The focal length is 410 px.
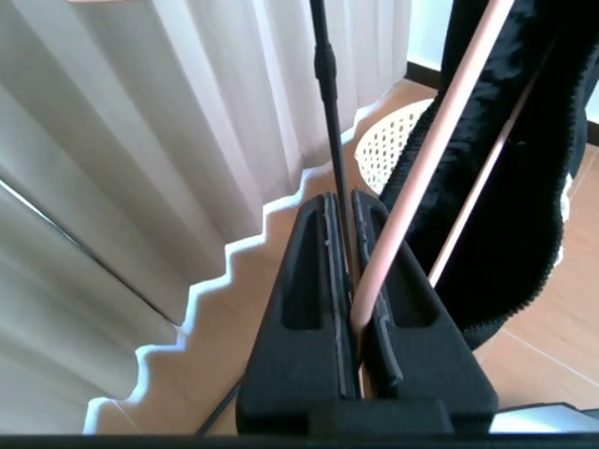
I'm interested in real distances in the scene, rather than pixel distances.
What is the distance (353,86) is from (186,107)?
23.73 inches

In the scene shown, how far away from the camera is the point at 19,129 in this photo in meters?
0.705

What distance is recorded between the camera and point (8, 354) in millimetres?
900

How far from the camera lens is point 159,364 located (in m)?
1.265

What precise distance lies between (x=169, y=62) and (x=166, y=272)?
0.558 meters

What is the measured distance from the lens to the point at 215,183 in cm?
110.8

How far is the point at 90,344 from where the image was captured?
1.066 metres

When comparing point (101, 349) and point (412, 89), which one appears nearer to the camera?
point (101, 349)

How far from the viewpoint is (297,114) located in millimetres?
1212

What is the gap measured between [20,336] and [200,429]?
0.512 metres

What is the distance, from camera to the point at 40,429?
3.480 feet

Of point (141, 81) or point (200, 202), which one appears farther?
point (200, 202)

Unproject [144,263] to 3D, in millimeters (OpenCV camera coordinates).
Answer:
(-400, 102, 1060)

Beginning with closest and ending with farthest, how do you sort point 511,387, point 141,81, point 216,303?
1. point 141,81
2. point 511,387
3. point 216,303

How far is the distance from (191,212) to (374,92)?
763 millimetres

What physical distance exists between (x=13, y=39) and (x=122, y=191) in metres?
0.351

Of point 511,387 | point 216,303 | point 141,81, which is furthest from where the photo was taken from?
point 216,303

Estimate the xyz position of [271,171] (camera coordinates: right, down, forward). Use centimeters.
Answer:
(-8.4, -16.2, 125.5)

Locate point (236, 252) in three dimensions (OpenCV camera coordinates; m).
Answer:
(-0.217, 0.099, 1.425)

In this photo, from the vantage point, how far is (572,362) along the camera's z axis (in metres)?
1.074

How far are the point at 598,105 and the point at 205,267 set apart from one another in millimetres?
1457

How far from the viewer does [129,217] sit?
957 mm

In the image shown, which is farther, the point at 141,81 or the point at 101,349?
the point at 101,349
